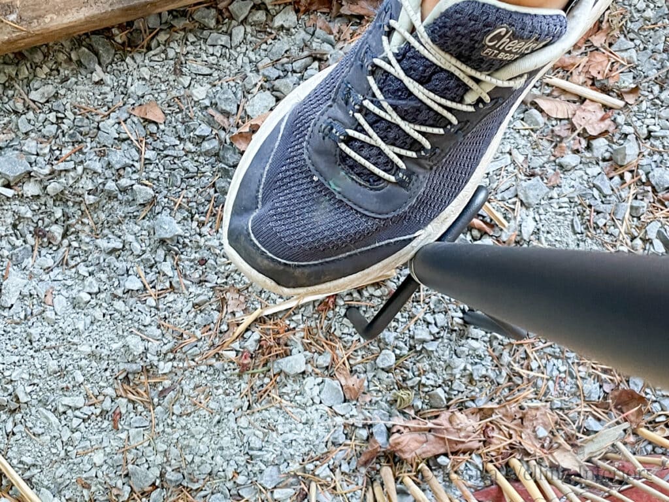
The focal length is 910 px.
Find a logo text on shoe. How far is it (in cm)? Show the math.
Pixel: (508, 44)
Edges: (483, 44), (547, 43)
Size in pixels = √((547 - 483)² + (44 - 43)²) = 64 px
Real size ≈ 2.6 cm
Distance from the camera = focal length · real size / size in pixels = 910 · 2.6 / 64 = 37.0 cm
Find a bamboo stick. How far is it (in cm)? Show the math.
Pixel: (585, 92)
Edges: (544, 78), (623, 106)
Size in pixels = √((623 - 544)² + (106 - 78)²) = 84 px
Real size ≈ 5.0 cm
Distance from the camera = focal length · real size / size in pixels = 910 · 5.0 / 84 = 54.2 cm
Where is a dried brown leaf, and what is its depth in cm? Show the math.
Pixel: (438, 435)
Edges: (389, 445), (481, 426)
Size in pixels = √((481 - 389)² + (445 - 426)²) = 94 px
Real size ≈ 5.3 cm
Distance from the camera = focal length · real size / size in pixels = 910 · 5.3 / 94 = 51.3 cm
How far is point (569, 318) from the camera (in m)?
0.30
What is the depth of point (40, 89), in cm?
51.2
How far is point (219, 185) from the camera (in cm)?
51.3
